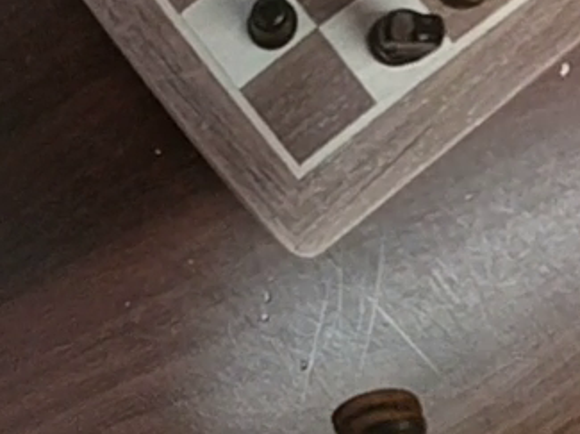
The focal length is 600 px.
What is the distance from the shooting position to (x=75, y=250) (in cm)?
21.6

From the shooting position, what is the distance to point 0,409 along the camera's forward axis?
0.228 meters

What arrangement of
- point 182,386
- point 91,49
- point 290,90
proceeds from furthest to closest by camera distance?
1. point 182,386
2. point 91,49
3. point 290,90

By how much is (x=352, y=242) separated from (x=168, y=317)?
0.242 ft

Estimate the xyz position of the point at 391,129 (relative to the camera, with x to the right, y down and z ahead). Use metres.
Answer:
(0.031, -0.027, 0.183)

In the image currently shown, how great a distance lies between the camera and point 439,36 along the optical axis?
0.144 metres

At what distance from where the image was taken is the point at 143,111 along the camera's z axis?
20.7cm

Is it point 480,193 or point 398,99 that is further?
point 480,193

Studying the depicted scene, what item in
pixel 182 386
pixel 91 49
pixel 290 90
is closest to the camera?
pixel 290 90

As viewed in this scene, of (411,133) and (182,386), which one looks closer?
(411,133)

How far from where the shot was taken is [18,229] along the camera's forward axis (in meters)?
0.214

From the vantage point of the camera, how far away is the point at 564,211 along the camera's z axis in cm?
21.3

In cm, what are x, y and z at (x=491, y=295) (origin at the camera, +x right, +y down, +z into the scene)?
(7.6, 3.1, 21.9)

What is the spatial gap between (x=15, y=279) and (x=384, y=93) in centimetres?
15.4

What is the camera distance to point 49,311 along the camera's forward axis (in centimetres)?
22.0

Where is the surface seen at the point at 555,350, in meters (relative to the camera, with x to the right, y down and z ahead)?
(0.106, 0.056, 0.223)

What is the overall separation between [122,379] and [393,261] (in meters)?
0.114

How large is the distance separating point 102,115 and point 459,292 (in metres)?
0.146

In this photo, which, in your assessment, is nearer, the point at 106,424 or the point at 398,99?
the point at 398,99

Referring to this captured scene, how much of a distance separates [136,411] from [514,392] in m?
0.152

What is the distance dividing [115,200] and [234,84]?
66 mm

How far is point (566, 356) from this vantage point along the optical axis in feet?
0.734

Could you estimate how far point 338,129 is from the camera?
18.3 cm
